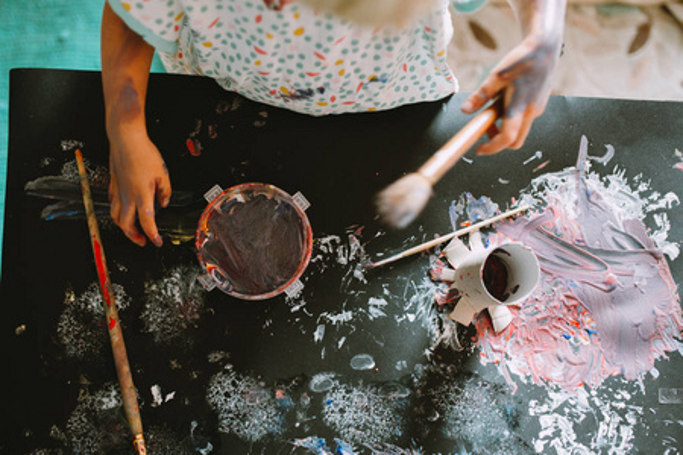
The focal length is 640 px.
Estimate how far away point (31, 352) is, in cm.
61.4
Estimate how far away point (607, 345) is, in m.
0.640
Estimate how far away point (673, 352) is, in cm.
64.7
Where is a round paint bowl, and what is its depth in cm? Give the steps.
Location: (254, 241)
Endpoints: (228, 188), (278, 293)
Span in pixels = √((278 − 228)² + (293 − 188)²) = 116 px
Real span ≈ 11.3 cm
Depth = focal length × real span ÷ span in pixels = 640 × 11.3 ÷ 116 = 62.3 cm
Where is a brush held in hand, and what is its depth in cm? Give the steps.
Location: (430, 173)
Endpoints: (383, 222), (498, 106)
Span in pixels = √((498 − 383)² + (222 − 106)²) = 163 px
Real span ≈ 16.4 cm
Depth = focal length × real span ÷ span in pixels = 640 × 16.4 ÷ 163 = 64.4 cm
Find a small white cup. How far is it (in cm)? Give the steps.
Location: (491, 279)
Endpoints: (451, 287), (538, 264)
Span in pixels = √((538 − 451)² + (287 − 264)²) = 90 px
Real span ≈ 8.5 cm
Depth = focal length × real span ÷ span in pixels = 640 × 8.5 ÷ 90 = 60.4 cm
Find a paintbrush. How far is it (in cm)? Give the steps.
Location: (443, 238)
Endpoints: (363, 267), (530, 207)
Span in pixels = √((530 − 363)² + (267 − 207)²) = 177 px
Real span ≈ 17.5 cm
Depth = focal length × real span ÷ span in pixels = 640 × 17.5 ÷ 177 = 63.3 cm
